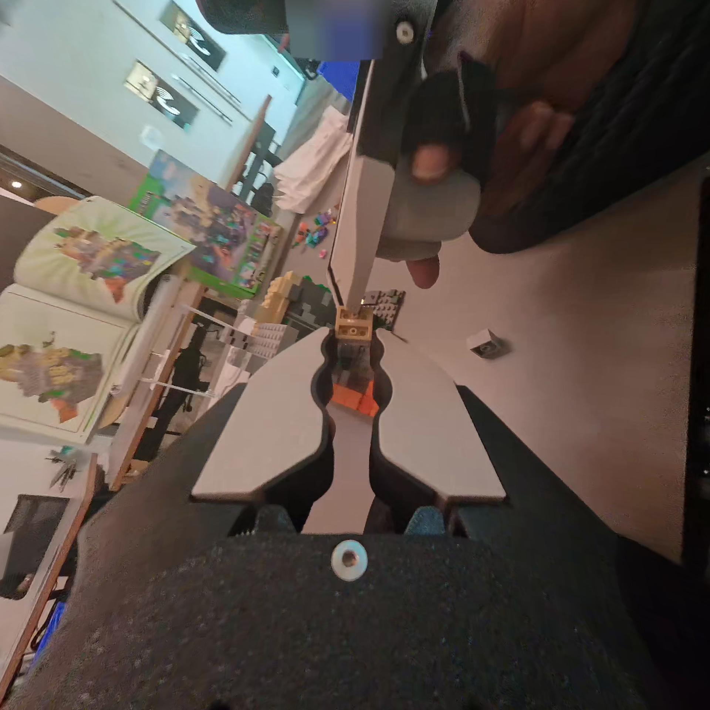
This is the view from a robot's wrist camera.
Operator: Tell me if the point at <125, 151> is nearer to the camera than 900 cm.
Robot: yes
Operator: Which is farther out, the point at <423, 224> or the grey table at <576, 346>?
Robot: Looks like the grey table at <576, 346>.
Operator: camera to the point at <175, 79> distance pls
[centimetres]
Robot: It's 415.5 cm away.
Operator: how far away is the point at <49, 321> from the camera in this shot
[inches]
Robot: Maybe 17.3 in.
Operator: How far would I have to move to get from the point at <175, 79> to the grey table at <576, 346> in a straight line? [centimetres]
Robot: I'd say 612.6 cm.
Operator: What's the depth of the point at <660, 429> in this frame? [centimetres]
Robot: 13.7 cm, roughly.
